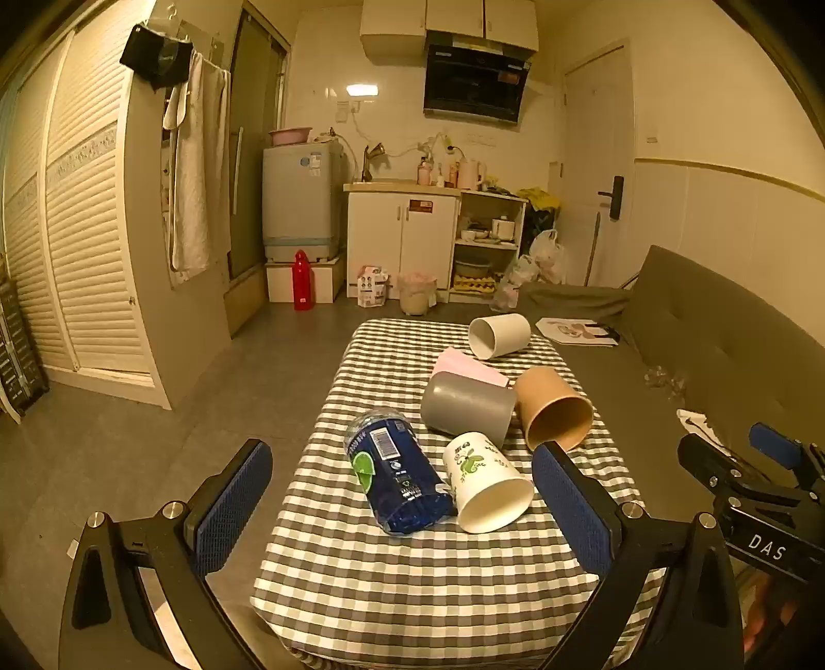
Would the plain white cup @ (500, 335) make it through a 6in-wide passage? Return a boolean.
True
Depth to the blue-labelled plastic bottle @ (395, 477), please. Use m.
0.235m.
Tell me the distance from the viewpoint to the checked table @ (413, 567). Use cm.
Close to 22.0cm.
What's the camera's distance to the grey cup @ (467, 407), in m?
0.322m.
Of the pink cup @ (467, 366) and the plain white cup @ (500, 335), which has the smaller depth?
The pink cup is closer.
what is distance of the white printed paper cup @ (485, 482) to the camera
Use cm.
The white printed paper cup @ (485, 482) sits about 23.4cm away.
